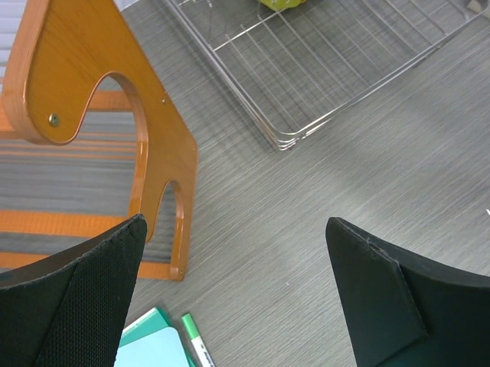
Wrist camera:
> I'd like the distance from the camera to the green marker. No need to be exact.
14 inches
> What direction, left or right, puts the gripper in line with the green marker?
Left
